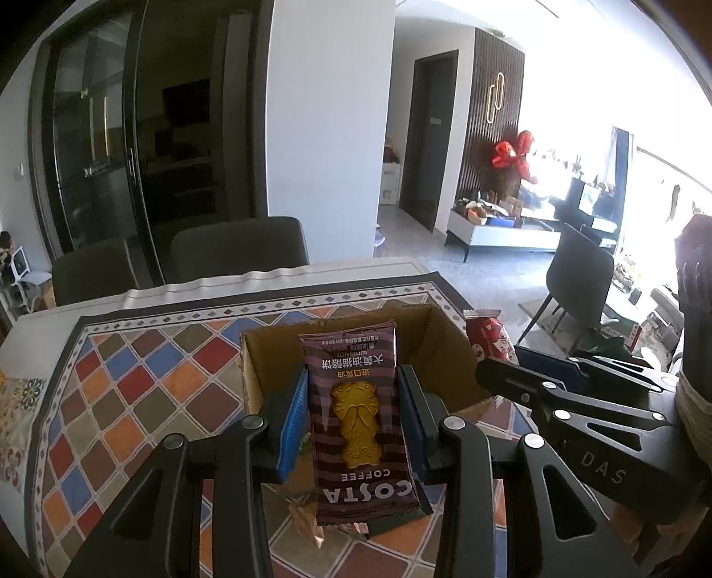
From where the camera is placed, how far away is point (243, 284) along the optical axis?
0.606 m

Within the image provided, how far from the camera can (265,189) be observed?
120.8cm

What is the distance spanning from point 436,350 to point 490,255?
262.9 centimetres

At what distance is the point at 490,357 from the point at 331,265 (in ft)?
1.928

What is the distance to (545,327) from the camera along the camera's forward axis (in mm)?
1683

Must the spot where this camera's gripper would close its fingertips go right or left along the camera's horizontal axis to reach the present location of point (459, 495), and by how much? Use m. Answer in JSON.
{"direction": "right", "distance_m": 0.026}

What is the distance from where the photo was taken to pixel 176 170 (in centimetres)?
240.3

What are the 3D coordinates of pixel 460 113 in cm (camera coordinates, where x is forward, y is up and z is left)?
(196.1, 176.1, -100.1)

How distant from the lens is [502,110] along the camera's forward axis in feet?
6.012

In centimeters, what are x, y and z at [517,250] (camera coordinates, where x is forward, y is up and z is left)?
(250.9, 55.0, -176.0)

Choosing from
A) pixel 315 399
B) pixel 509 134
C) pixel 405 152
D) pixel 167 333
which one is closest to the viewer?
pixel 315 399

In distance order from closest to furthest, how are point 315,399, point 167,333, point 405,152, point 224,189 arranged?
1. point 315,399
2. point 167,333
3. point 224,189
4. point 405,152

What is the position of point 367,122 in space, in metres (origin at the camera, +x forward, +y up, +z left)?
(1.143, 0.894, -0.074)

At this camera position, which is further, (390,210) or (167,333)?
(390,210)

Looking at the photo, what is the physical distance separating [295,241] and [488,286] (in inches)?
74.64

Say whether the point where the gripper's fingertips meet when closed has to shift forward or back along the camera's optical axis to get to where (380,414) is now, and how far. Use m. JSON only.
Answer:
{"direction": "back", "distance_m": 0.023}

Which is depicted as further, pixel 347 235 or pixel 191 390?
pixel 347 235

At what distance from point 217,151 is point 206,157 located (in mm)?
1804

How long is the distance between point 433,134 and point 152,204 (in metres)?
3.424

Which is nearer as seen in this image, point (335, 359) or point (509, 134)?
point (335, 359)

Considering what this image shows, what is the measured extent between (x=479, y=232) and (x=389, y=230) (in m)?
1.003

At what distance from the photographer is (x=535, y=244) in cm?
249.4

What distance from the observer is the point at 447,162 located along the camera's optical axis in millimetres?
2363

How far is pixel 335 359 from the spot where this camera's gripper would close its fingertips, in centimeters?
2.0

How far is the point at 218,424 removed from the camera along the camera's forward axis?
32.6 centimetres

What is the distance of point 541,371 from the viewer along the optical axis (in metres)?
0.134

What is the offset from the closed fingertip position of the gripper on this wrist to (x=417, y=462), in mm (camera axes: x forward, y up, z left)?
(-57, -15, -20)
